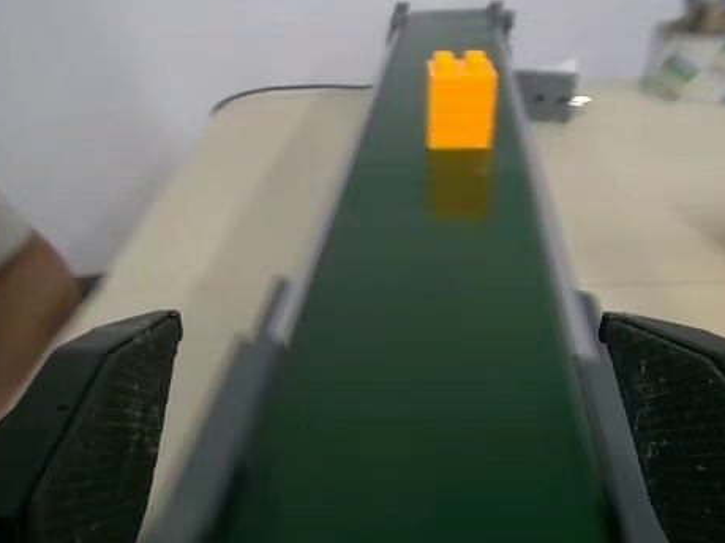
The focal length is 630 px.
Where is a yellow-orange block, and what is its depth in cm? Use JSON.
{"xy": [463, 84], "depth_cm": 27.3}
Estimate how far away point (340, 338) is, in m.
0.170
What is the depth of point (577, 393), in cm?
14.7
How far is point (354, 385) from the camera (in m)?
0.154
